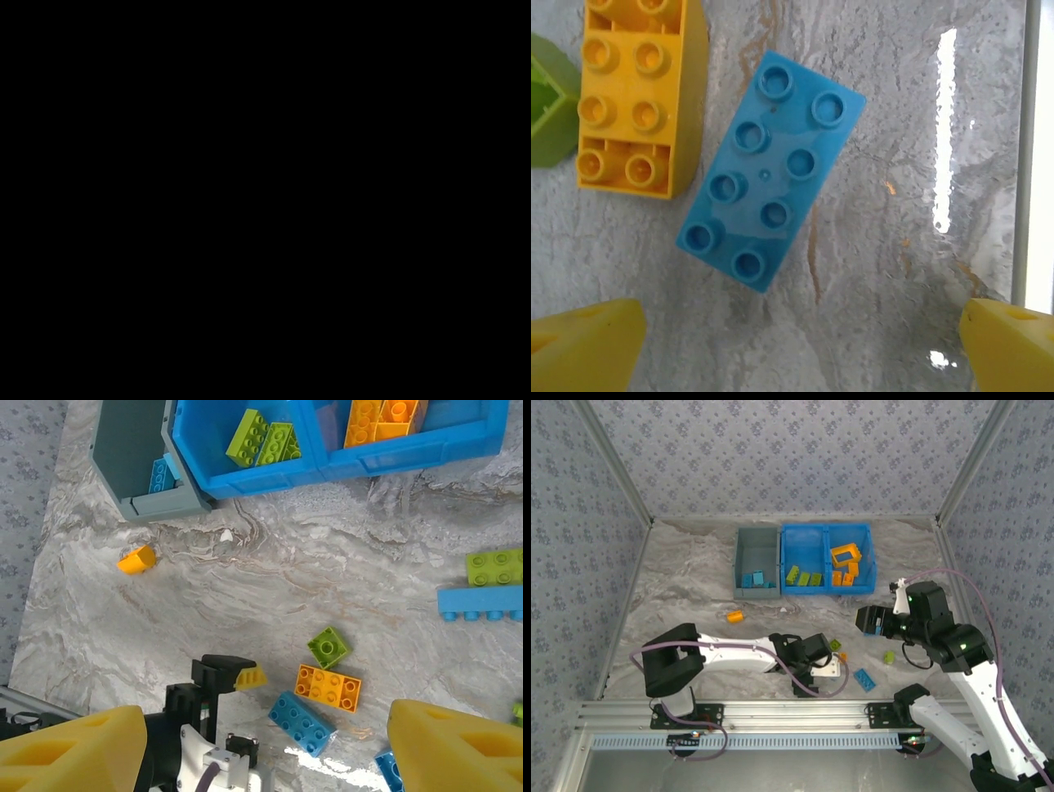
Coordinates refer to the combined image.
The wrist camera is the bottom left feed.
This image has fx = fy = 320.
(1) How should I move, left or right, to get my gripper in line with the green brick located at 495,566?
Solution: Measured against the claw, the green brick located at 495,566 lies right.
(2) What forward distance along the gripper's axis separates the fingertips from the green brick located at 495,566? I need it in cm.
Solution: In the gripper's forward direction, the gap from the tips to the green brick located at 495,566 measures 17 centimetres.
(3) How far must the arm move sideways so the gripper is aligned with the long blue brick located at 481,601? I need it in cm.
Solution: The arm's lateral step to align the jaws with the long blue brick located at 481,601 is 17 centimetres right.
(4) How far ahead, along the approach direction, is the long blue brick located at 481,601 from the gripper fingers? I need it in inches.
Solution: Projected onto the approach axis, the distance from the fingertips to the long blue brick located at 481,601 comes to 6 inches.
